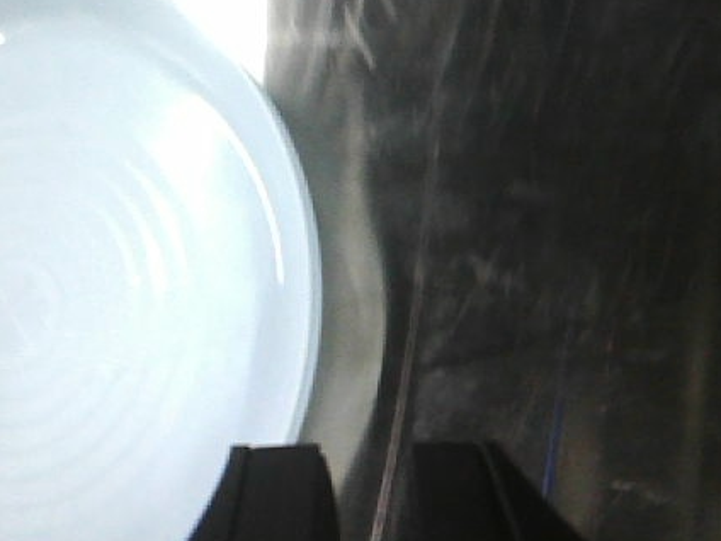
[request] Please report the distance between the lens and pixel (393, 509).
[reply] 20.2 centimeters.
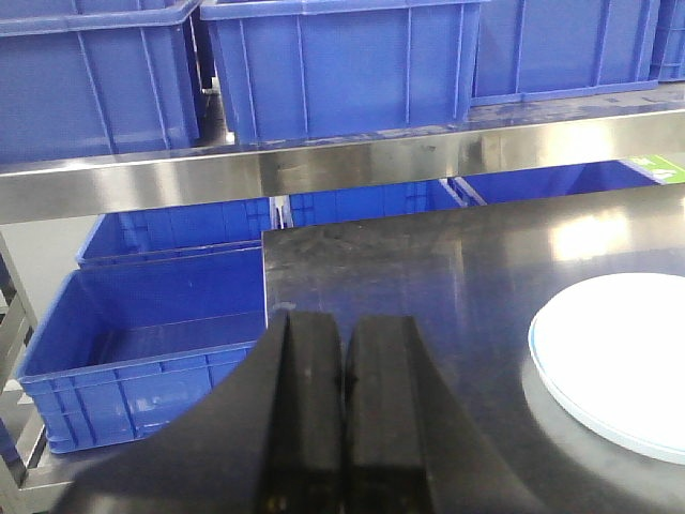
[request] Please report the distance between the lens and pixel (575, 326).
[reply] 45.8 centimeters.
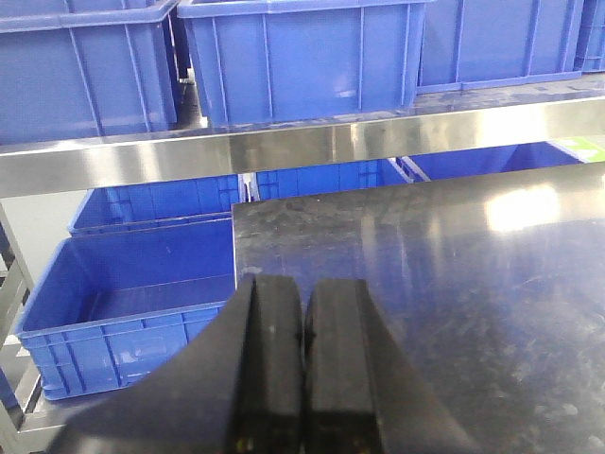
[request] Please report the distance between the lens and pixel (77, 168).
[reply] 61.5 centimeters.
